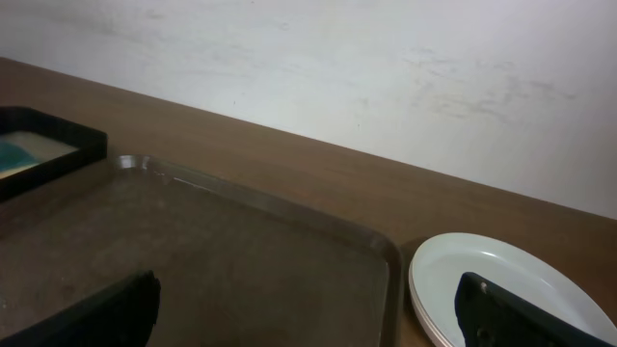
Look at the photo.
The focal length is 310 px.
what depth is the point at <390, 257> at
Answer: The point at <390, 257> sits about 35.9 centimetres away.
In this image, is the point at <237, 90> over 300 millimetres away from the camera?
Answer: Yes.
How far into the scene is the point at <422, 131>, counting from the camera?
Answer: Roughly 58.4 centimetres from the viewpoint.
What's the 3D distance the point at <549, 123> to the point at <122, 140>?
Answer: My estimate is 71.1 centimetres.
